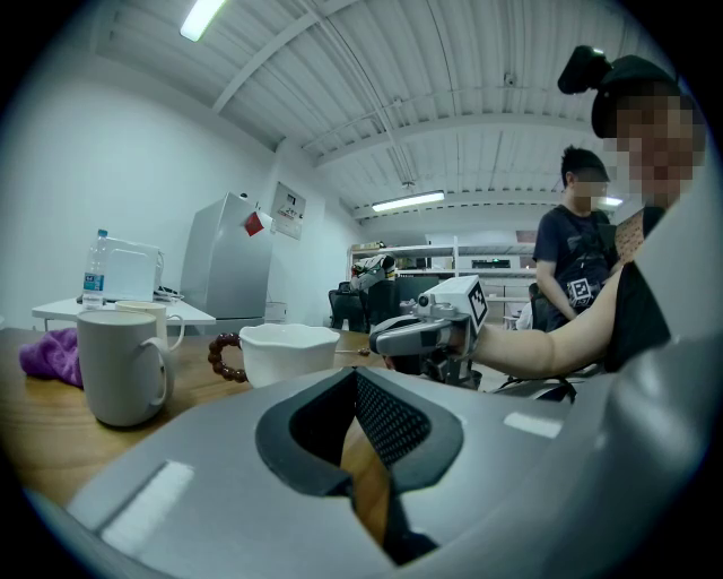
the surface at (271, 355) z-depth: 20.1 cm
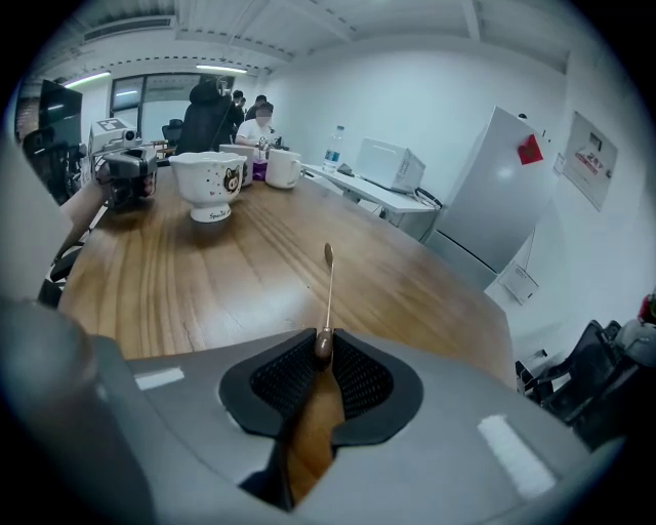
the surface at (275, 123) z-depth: 246.7 cm
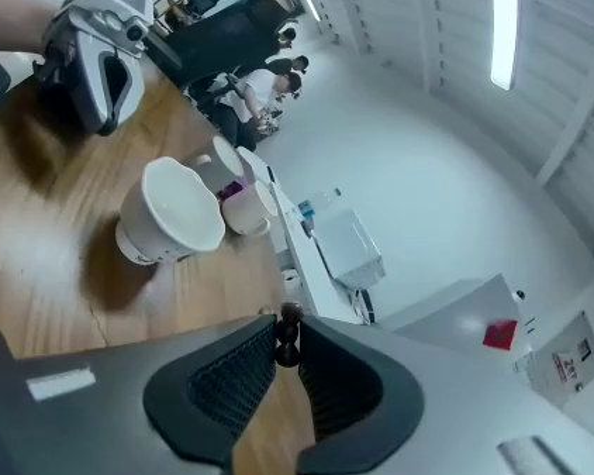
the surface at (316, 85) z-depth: 281.0 cm
